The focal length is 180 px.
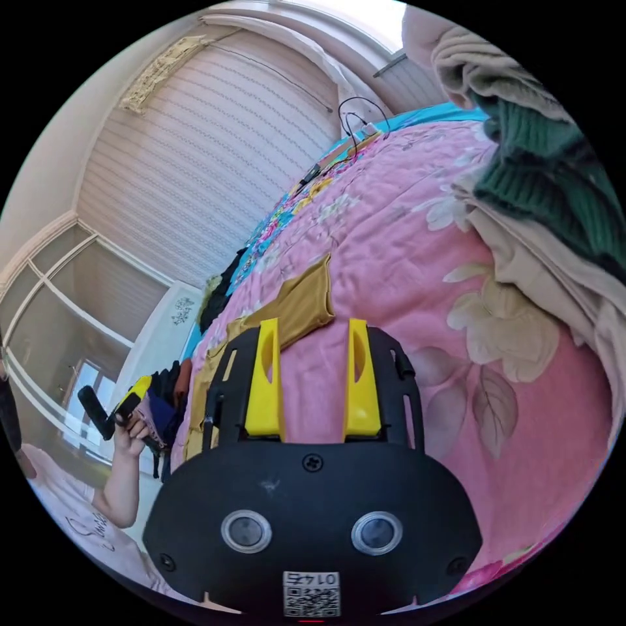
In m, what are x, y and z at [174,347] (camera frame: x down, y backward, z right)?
(0.231, -1.340, -1.250)

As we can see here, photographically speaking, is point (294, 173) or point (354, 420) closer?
point (354, 420)

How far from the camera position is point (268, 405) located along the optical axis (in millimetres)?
67

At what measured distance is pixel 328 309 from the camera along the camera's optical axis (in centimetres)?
20.8

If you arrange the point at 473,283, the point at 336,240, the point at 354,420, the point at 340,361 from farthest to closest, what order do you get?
the point at 336,240
the point at 340,361
the point at 473,283
the point at 354,420

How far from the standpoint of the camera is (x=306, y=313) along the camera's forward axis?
0.234 meters

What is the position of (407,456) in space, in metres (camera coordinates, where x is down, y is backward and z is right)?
(0.042, -0.044, 0.029)

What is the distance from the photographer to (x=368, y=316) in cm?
16.4

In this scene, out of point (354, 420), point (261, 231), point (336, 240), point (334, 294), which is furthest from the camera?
point (261, 231)

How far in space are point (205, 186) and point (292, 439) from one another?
1.937 m

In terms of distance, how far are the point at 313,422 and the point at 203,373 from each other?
564mm

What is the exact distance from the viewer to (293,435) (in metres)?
0.159

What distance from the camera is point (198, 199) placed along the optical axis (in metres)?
1.267

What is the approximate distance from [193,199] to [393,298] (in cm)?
196.2

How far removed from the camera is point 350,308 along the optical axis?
7.26 inches

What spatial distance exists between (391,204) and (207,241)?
1.920 meters

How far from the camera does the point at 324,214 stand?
393mm

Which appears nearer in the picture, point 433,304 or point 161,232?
point 433,304

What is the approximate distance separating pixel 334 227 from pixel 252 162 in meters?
1.546

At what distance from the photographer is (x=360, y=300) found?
0.586 feet

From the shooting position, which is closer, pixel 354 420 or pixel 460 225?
pixel 354 420

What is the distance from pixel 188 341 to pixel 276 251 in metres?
1.484

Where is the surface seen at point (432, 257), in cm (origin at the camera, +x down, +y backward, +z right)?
(-5.5, -13.6, 10.3)
